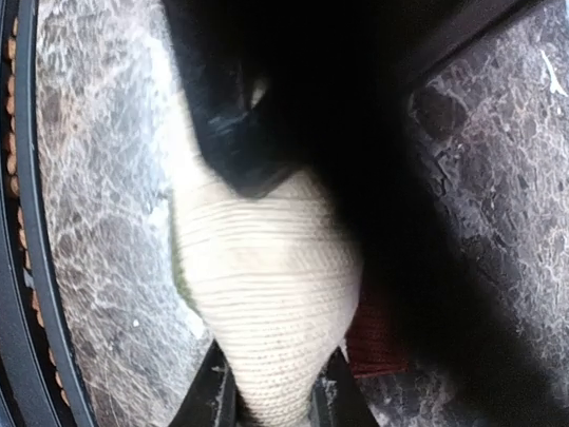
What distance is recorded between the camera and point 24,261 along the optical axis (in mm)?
108

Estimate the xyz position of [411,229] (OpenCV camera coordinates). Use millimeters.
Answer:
(36, 4, 99)

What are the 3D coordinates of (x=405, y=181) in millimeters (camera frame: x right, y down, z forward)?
(35, -9, 99)

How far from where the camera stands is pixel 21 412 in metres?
0.105

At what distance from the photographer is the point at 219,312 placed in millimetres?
60

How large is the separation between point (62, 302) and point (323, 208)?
95mm

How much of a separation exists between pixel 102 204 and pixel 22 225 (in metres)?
0.040

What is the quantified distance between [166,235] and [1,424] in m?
0.123

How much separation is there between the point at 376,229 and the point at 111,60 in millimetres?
97

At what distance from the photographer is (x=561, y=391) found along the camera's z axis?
0.099m

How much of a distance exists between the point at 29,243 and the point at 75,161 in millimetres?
34

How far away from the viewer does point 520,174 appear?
98 millimetres

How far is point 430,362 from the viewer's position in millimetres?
100

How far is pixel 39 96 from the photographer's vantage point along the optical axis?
0.332 feet

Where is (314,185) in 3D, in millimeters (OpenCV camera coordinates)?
(5, -5, 63)

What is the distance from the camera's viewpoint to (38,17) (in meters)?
0.100

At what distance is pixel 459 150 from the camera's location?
98 millimetres

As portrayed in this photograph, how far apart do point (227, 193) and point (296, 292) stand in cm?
2.1
